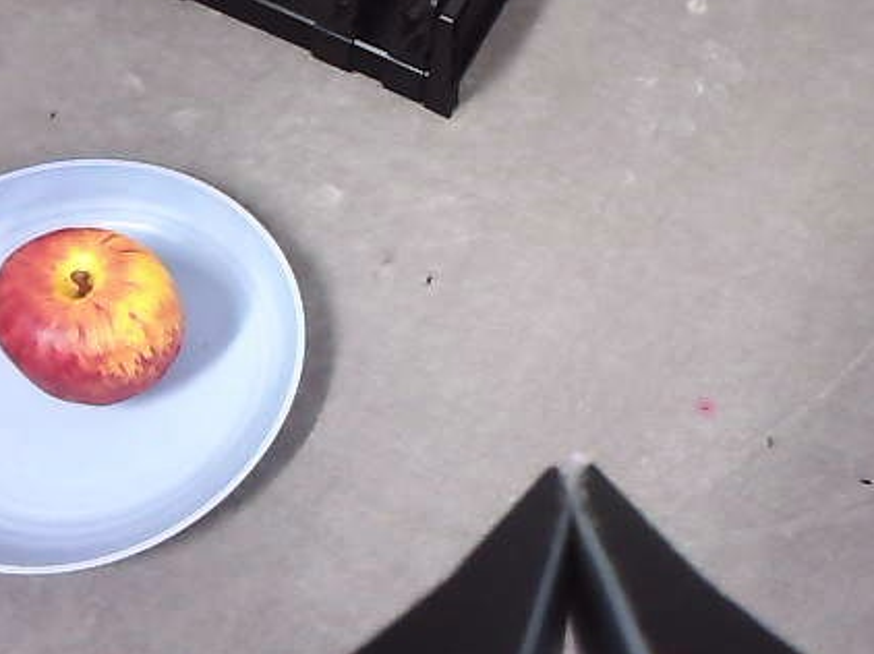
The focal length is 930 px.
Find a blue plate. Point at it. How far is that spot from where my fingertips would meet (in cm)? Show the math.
Where the fingertips would meet: at (574, 489), depth ≈ 13.4 cm
Blue plate: at (21, 479), depth ≈ 41.9 cm
Forward = object depth - fingertip depth = 41.9 - 13.4 = 28.5 cm
Right of the fingertips ≈ -24.7 cm
Down from the fingertips ≈ 5.0 cm
Straight-line distance = √(forward² + right² + down²) = √(28.5² + (-24.7)² + 5.0²) = 38.0 cm
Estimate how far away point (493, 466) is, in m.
0.460
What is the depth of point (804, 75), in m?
0.588
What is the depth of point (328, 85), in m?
0.532
